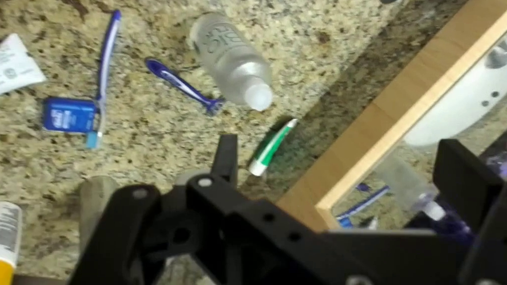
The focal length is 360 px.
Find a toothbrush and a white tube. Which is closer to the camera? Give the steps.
Toothbrush: at (211, 104), depth ≈ 51.4 cm
White tube: at (6, 70), depth ≈ 37.1 cm
Depths: 37.1 < 51.4
Answer: white tube
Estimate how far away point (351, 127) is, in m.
0.540
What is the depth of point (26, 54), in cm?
38.0
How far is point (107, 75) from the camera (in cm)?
43.9
